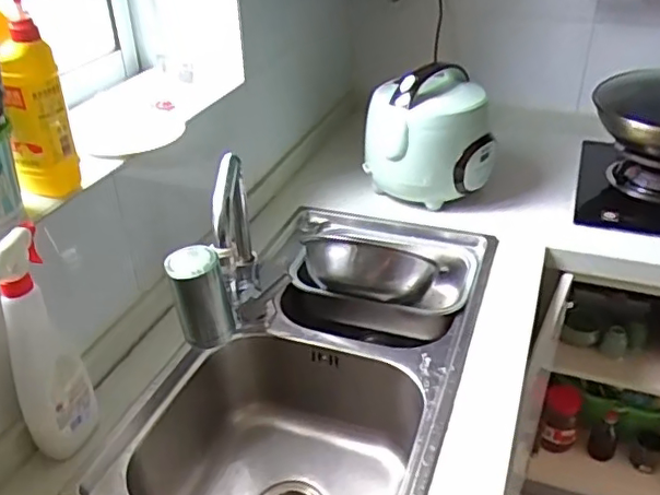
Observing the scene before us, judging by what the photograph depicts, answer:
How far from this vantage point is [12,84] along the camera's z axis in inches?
27.62

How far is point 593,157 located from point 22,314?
1.27 m

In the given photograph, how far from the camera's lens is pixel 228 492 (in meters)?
0.97

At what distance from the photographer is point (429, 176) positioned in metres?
1.26

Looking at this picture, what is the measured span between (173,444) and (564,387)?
937 millimetres

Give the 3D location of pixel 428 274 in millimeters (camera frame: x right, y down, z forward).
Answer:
(165, 46, 1071)

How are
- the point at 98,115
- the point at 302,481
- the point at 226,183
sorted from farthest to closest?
the point at 98,115
the point at 302,481
the point at 226,183

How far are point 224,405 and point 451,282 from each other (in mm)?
467

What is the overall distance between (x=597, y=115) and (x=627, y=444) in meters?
0.78

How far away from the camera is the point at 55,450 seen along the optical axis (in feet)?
2.49

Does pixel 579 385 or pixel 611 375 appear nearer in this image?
pixel 611 375

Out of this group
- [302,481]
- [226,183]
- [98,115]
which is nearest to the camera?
[226,183]

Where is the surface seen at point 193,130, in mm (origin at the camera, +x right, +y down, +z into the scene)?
(-232, -199, 1084)

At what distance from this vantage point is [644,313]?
1.40 metres

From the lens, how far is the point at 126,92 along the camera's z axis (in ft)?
3.67

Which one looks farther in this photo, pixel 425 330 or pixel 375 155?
pixel 375 155

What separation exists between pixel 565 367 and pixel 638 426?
30.6 cm

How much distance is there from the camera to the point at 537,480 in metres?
1.54

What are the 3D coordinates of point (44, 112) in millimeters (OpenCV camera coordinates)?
(-332, -157, 733)

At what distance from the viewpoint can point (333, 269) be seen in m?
1.05

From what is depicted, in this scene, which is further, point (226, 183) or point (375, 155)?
point (375, 155)

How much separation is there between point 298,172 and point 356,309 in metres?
0.41

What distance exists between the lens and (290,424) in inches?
40.71
